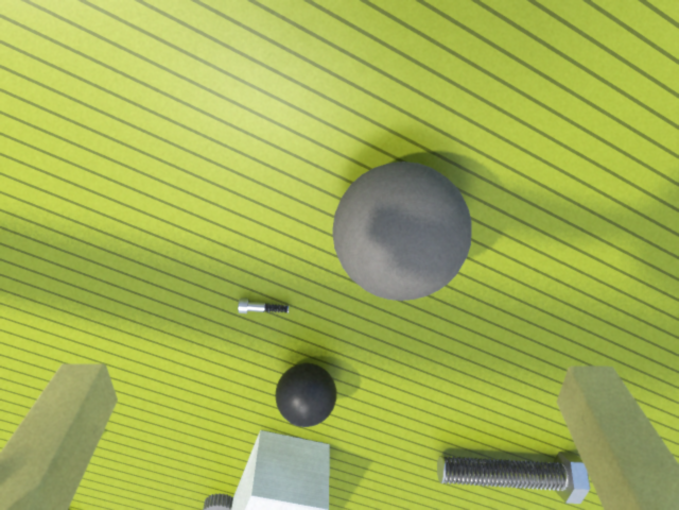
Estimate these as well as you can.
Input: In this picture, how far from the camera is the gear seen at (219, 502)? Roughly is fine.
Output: 423 mm.
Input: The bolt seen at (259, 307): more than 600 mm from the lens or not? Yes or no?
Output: No.
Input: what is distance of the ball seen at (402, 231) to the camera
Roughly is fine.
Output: 219 mm.
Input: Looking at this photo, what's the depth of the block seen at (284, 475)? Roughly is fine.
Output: 361 mm.
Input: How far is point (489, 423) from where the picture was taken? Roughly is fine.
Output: 384 mm.
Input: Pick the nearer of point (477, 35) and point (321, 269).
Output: Point (477, 35).
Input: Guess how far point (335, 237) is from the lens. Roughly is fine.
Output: 243 mm.
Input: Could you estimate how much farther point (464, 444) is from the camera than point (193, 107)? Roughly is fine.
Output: 146 mm.
